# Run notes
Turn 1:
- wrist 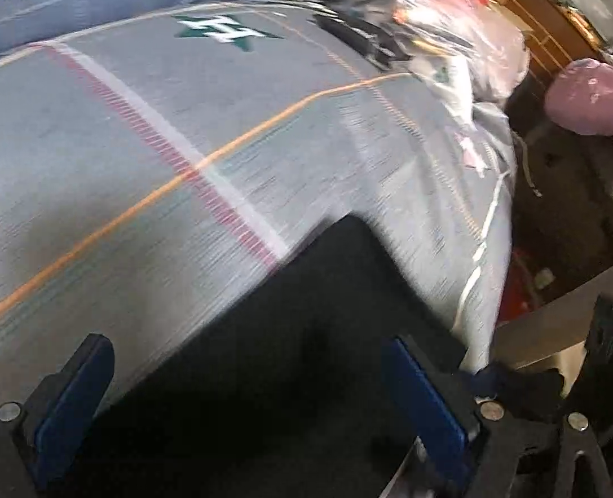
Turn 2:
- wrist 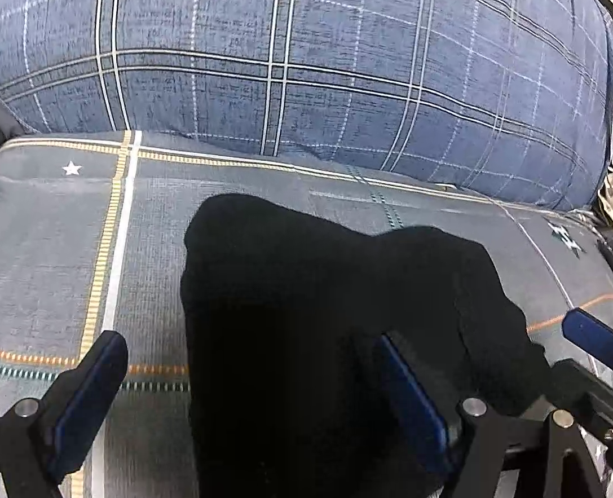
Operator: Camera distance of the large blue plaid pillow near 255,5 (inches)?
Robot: Around 10.0 inches.
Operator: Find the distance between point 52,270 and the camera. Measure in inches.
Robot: Around 7.0 inches.
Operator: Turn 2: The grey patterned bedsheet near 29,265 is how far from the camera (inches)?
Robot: Around 6.9 inches.
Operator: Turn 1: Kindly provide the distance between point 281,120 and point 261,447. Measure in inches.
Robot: Around 8.2 inches.
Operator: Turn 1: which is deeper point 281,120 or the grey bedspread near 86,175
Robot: Point 281,120.
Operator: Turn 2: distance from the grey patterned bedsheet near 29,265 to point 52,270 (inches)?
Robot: Around 0.8 inches.
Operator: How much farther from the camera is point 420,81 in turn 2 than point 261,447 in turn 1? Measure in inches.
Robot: 8.6 inches.
